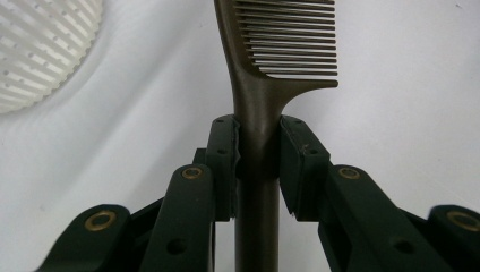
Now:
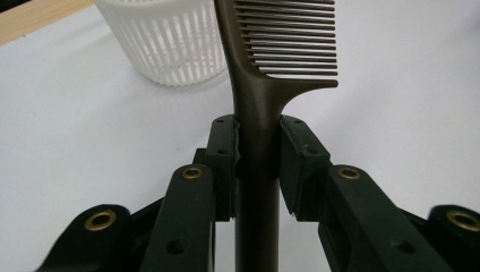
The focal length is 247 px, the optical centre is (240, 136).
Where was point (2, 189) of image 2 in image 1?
out of view
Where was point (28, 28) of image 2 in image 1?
out of view
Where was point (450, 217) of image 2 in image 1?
on the gripper
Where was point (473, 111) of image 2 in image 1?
[432, 62]
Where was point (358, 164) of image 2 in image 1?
hidden
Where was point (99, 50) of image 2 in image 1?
out of view
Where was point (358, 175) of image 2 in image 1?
on the gripper
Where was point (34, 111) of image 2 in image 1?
out of view
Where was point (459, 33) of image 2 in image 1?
out of view
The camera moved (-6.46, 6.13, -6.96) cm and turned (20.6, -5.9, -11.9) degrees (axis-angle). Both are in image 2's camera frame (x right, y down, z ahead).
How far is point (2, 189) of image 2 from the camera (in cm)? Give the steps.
Match in image 1: out of view, so can't triangulate
Depth by eye ≈ 18.7 cm
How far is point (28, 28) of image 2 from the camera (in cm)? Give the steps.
Match in image 1: out of view, so can't triangulate
Depth by eye ≈ 30.7 cm
